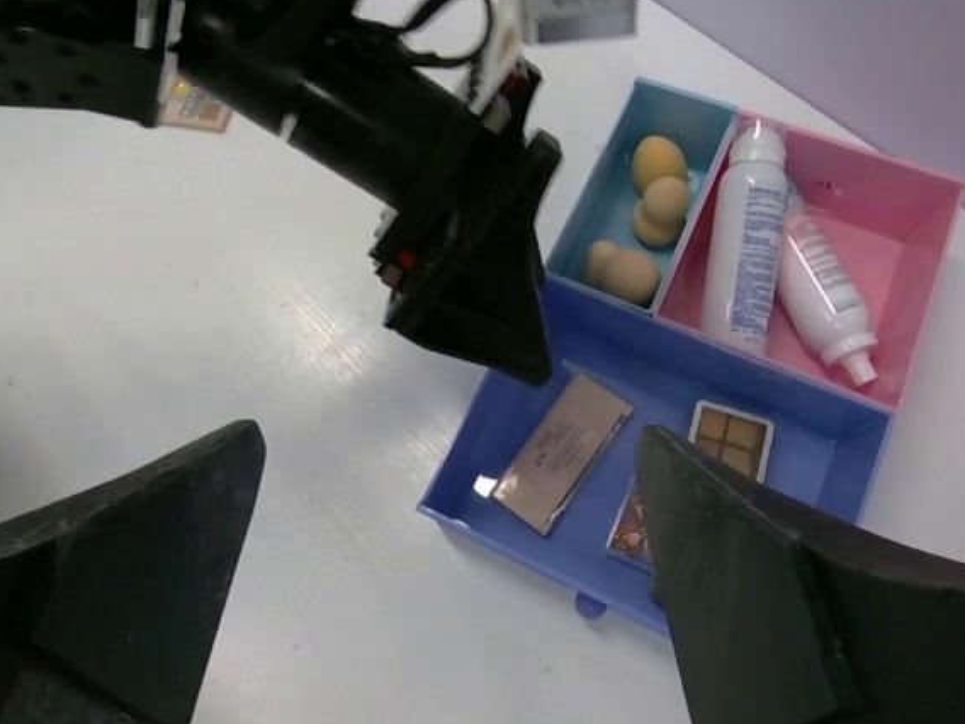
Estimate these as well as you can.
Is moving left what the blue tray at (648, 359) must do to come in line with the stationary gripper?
Yes
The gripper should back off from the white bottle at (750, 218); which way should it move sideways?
Left
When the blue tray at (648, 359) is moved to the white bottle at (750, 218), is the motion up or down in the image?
Up
